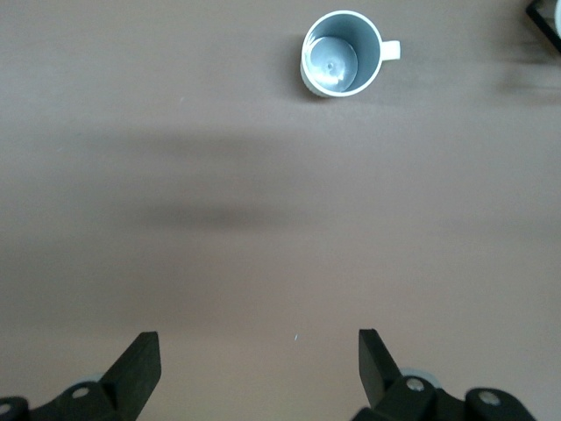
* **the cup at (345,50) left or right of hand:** right
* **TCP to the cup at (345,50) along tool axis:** 28.4 cm
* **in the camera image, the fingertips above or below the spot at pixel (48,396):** above
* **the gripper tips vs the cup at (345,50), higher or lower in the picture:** lower
